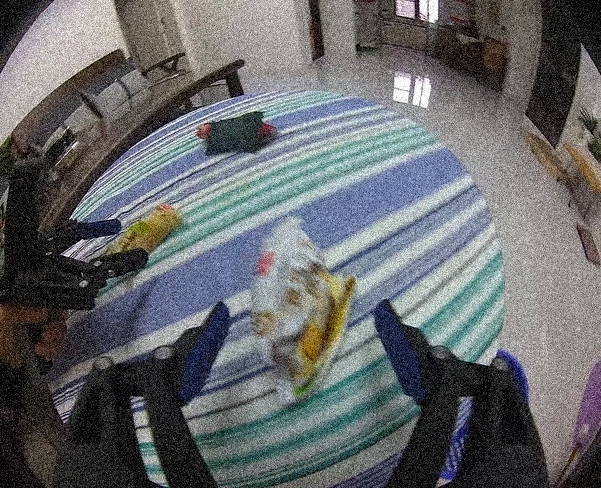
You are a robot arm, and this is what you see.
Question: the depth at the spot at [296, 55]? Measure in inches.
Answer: Approximately 71.4 inches.

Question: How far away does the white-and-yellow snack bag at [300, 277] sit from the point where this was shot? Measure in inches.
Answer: Approximately 4.6 inches.

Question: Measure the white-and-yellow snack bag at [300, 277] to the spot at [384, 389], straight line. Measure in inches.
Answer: Approximately 3.5 inches.

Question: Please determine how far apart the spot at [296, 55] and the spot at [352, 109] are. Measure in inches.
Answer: Approximately 93.0 inches.

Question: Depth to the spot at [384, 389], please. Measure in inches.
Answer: Approximately 4.6 inches.

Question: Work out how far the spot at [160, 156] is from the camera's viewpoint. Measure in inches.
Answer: Approximately 12.6 inches.

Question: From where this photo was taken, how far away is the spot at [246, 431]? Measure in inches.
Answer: Approximately 4.3 inches.

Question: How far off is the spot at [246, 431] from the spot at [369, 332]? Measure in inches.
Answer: Approximately 4.1 inches.

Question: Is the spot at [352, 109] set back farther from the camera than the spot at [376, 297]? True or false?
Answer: True.

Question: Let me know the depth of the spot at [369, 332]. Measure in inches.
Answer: Approximately 5.4 inches.

